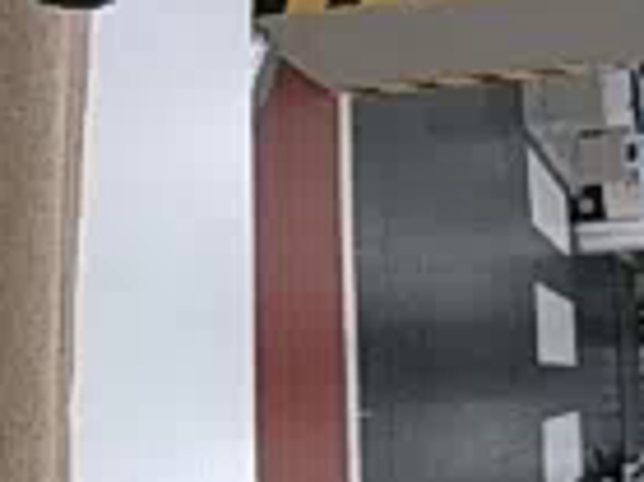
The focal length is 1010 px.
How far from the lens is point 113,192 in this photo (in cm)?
49.4

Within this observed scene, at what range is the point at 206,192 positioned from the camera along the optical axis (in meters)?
0.582

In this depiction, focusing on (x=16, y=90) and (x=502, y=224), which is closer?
(x=16, y=90)

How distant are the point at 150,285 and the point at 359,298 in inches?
115.88

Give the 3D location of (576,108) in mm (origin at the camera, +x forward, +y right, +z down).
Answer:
(6843, 1777, -923)

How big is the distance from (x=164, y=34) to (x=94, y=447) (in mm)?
217

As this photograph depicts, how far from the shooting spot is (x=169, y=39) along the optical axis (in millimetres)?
555

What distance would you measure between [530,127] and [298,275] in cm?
429.0

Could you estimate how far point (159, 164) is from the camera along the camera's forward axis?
539 mm

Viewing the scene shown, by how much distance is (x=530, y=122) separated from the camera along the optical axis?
6888mm

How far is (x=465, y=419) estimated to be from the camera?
15.228ft

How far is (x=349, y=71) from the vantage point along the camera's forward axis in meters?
2.971

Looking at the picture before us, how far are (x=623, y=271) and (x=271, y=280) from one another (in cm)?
666.6

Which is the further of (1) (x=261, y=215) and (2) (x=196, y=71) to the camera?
(1) (x=261, y=215)

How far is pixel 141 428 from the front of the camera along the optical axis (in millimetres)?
505

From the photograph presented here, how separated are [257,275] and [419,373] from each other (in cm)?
146.8

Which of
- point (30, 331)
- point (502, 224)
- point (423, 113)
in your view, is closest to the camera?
point (30, 331)

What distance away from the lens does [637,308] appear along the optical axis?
28.774 ft

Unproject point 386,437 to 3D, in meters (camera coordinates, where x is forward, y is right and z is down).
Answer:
(3.599, 0.239, 0.702)

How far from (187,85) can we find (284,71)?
243.7 cm

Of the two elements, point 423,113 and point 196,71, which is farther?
point 423,113

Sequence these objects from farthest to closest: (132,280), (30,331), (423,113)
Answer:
(423,113)
(132,280)
(30,331)

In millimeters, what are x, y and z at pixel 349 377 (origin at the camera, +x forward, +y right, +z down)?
(3311, 100, 445)
